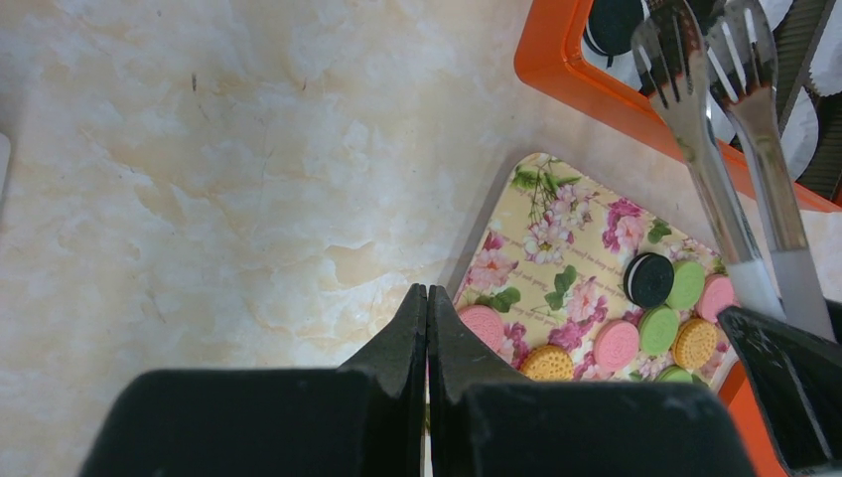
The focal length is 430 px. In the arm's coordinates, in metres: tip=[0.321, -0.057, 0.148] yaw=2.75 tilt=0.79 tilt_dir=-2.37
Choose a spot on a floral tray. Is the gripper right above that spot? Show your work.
Floral tray: at (568, 231)
Spot straight below the gripper: (350, 237)
Error right in the image ≈ 0.165 m
Error up in the image ≈ -0.003 m
Image right, in the arm's axes = (cos(yaw), sin(yaw)) = (cos(2.75), sin(2.75)) = (-0.924, 0.382)
Image up, in the arm's axes = (-sin(yaw), cos(yaw)) = (-0.382, -0.924)
Move = error right × image right + error up × image up = 0.165 × (-0.924, 0.382) + (-0.003) × (-0.382, -0.924) = (-0.151, 0.066) m
New position = tip + move = (0.321, -0.057) + (-0.151, 0.066) = (0.170, 0.009) m
Distance to move = √((-0.151)² + 0.066²) = 0.165 m
Lined up (within 0.02 m)? 0.165 ≥ 0.02, so no
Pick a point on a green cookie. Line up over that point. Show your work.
Green cookie: at (688, 285)
Spot straight below the gripper: (350, 237)
Error right in the image ≈ 0.296 m
Error up in the image ≈ -0.059 m
Image right, in the arm's axes = (cos(yaw), sin(yaw)) = (cos(2.75), sin(2.75)) = (-0.924, 0.382)
Image up, in the arm's axes = (-sin(yaw), cos(yaw)) = (-0.382, -0.924)
Move = error right × image right + error up × image up = 0.296 × (-0.924, 0.382) + (-0.059) × (-0.382, -0.924) = (-0.251, 0.168) m
New position = tip + move = (0.321, -0.057) + (-0.251, 0.168) = (0.070, 0.111) m
Distance to move = √((-0.251)² + 0.168²) = 0.302 m
Lined up before moving (within 0.02 m)? 0.302 ≥ 0.02, so no
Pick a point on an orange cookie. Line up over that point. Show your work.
Orange cookie: at (548, 365)
Spot straight below the gripper: (350, 237)
Error right in the image ≈ 0.148 m
Error up in the image ≈ -0.106 m
Image right, in the arm's axes = (cos(yaw), sin(yaw)) = (cos(2.75), sin(2.75)) = (-0.924, 0.382)
Image up, in the arm's axes = (-sin(yaw), cos(yaw)) = (-0.382, -0.924)
Move = error right × image right + error up × image up = 0.148 × (-0.924, 0.382) + (-0.106) × (-0.382, -0.924) = (-0.096, 0.154) m
New position = tip + move = (0.321, -0.057) + (-0.096, 0.154) = (0.225, 0.097) m
Distance to move = √((-0.096)² + 0.154²) = 0.181 m
Lined up before moving (within 0.02 m)? 0.181 ≥ 0.02, so no
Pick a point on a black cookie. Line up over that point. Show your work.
Black cookie: at (650, 272)
Spot straight below the gripper: (350, 237)
Error right in the image ≈ 0.242 m
Error up in the image ≈ -0.041 m
Image right, in the arm's axes = (cos(yaw), sin(yaw)) = (cos(2.75), sin(2.75)) = (-0.924, 0.382)
Image up, in the arm's axes = (-sin(yaw), cos(yaw)) = (-0.382, -0.924)
Move = error right × image right + error up × image up = 0.242 × (-0.924, 0.382) + (-0.041) × (-0.382, -0.924) = (-0.208, 0.130) m
New position = tip + move = (0.321, -0.057) + (-0.208, 0.130) = (0.113, 0.073) m
Distance to move = √((-0.208)² + 0.130²) = 0.245 m
Lined up before moving (within 0.02 m)? 0.245 ≥ 0.02, so no
